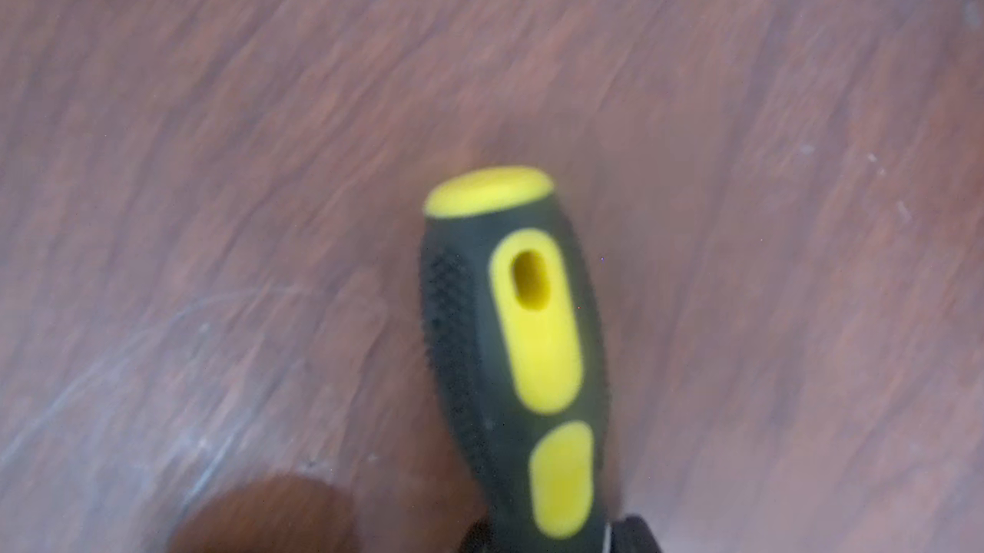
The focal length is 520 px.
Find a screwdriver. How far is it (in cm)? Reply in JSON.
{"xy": [512, 329], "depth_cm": 6.8}
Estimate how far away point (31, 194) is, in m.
0.08
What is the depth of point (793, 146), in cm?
9.9
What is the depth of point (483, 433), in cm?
7.1
